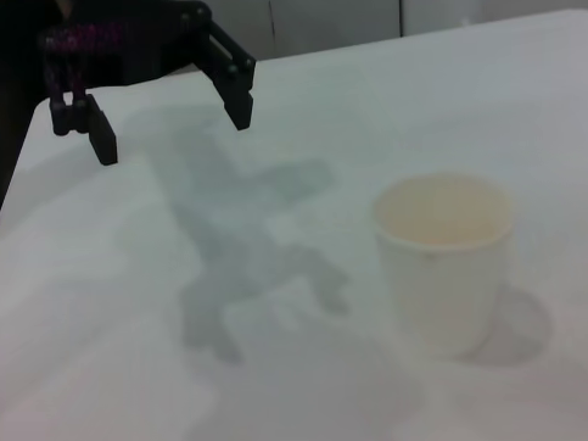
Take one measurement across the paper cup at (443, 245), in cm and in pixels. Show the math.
Physical span ≈ 10.1 cm
Edges: (443, 174), (443, 356)
Apparent span = 356 - 174 = 182 px
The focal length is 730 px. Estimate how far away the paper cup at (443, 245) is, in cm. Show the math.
Depth = focal length * physical span / apparent span = 730 * 10.1 / 182 = 40.5 cm
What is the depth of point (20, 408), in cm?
40.8
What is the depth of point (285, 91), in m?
0.724
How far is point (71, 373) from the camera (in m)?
0.428
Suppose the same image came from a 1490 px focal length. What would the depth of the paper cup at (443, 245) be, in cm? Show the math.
Depth = focal length * physical span / apparent span = 1490 * 10.1 / 182 = 82.7 cm
